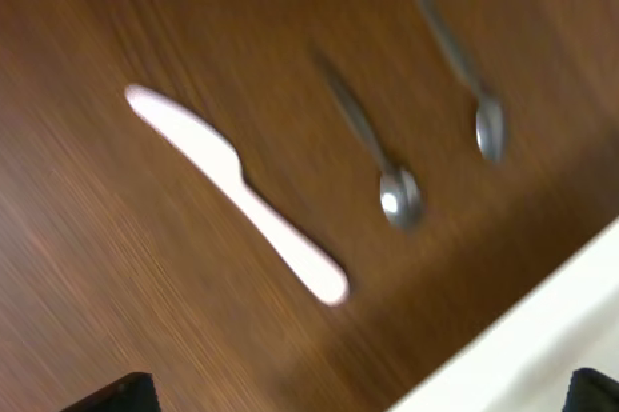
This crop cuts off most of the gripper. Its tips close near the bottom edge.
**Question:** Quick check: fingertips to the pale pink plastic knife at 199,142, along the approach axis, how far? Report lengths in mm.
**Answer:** 196 millimeters

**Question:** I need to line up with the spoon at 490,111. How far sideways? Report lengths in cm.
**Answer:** 8.7 centimeters to the right

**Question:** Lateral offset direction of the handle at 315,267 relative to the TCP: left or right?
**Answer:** Left

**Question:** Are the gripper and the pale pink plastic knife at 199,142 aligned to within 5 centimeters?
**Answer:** No

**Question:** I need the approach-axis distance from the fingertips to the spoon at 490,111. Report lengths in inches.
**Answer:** 9.4 inches

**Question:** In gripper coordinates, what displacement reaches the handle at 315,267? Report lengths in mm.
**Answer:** 31 millimeters to the left / 65 millimeters down / 170 millimeters forward

